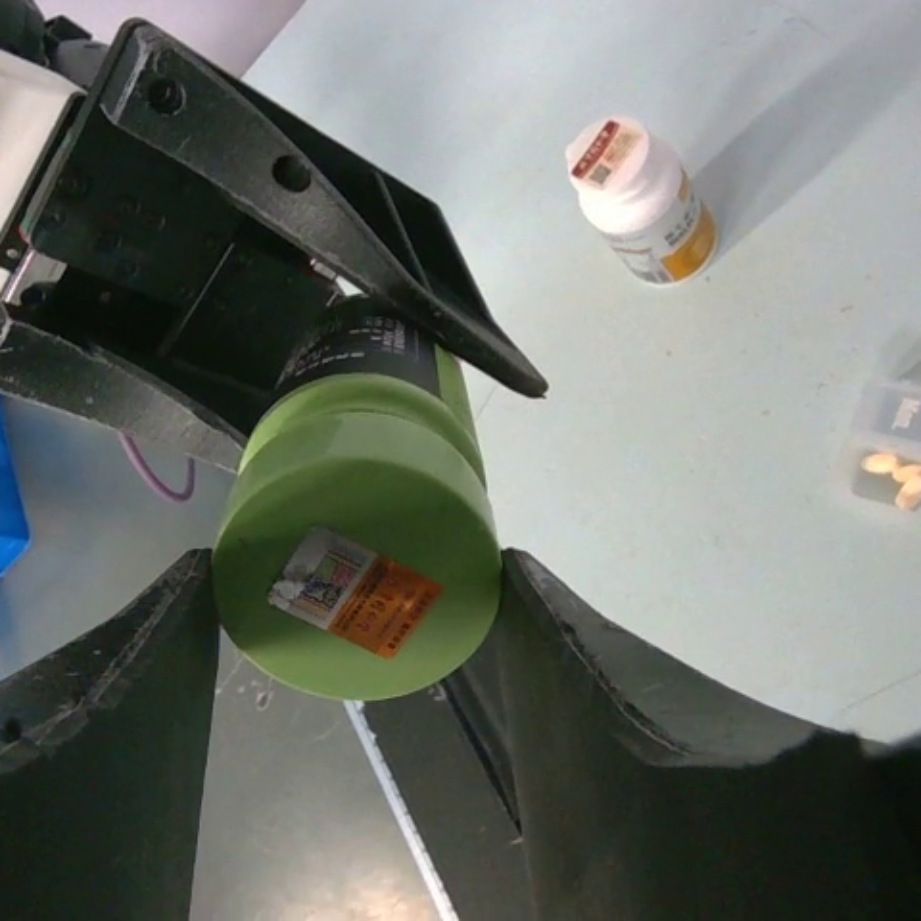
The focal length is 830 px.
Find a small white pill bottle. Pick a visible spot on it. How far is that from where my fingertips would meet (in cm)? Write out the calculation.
Where the fingertips would meet: at (362, 559), depth ≈ 14.9 cm
Small white pill bottle: at (643, 210), depth ≈ 39.1 cm
Forward = object depth − fingertip depth = 39.1 − 14.9 = 24.2 cm
Right of the fingertips ≈ 13.3 cm
Down from the fingertips ≈ -13.8 cm
Distance = √(forward² + right² + down²) = √(24.2² + 13.3² + (-13.8)²) = 30.9 cm
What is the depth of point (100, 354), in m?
0.212
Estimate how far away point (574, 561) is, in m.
0.462
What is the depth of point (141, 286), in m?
0.221
